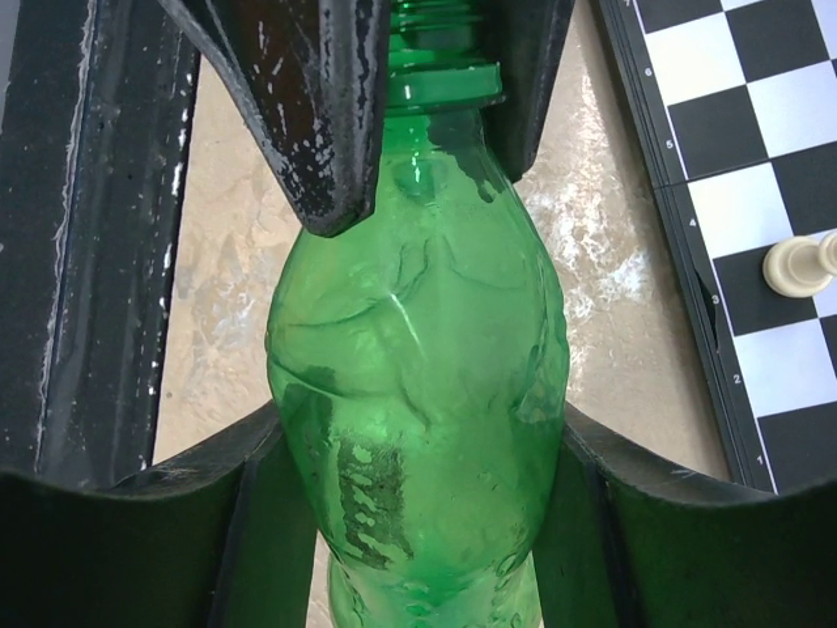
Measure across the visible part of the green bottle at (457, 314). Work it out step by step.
Actual size ≈ 5.2 cm
Edge pixels: (270, 314), (563, 314)
Apparent size = 563 − 270 = 293 px
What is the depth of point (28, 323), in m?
0.282
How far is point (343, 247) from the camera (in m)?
0.079
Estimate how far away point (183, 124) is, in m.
0.283
